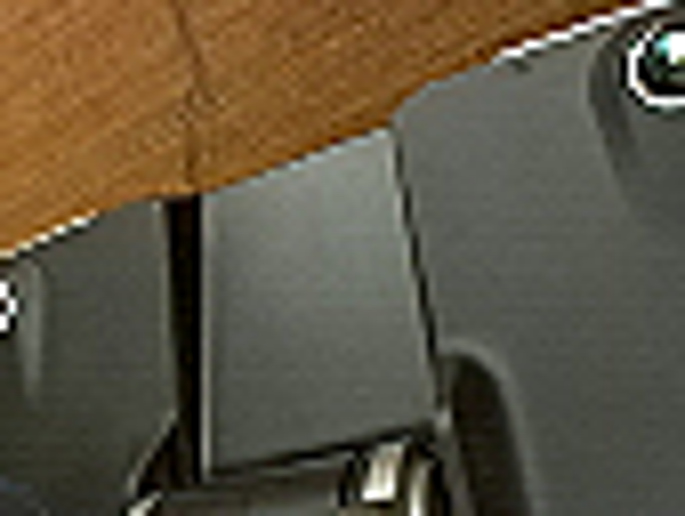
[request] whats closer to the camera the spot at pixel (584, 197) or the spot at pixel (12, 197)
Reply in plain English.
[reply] Of the spot at pixel (12, 197) and the spot at pixel (584, 197), the one nearer the lens is the spot at pixel (584, 197).
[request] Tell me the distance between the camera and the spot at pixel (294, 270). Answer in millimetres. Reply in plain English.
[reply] The spot at pixel (294, 270) sits 521 mm from the camera.
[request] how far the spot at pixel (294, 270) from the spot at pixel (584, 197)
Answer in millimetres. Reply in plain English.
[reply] The spot at pixel (294, 270) and the spot at pixel (584, 197) sit about 204 mm from each other.
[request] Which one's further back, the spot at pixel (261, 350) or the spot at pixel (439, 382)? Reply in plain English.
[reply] When the spot at pixel (261, 350) and the spot at pixel (439, 382) are compared by camera distance, the farther is the spot at pixel (261, 350).
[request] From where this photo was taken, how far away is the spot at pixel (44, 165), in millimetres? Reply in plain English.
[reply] The camera sees the spot at pixel (44, 165) at a depth of 951 mm.
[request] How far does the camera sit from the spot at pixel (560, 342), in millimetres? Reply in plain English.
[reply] The camera depth at the spot at pixel (560, 342) is 408 mm.
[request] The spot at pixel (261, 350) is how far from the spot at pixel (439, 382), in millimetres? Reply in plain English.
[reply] Between the spot at pixel (439, 382) and the spot at pixel (261, 350), the distance is 145 mm.
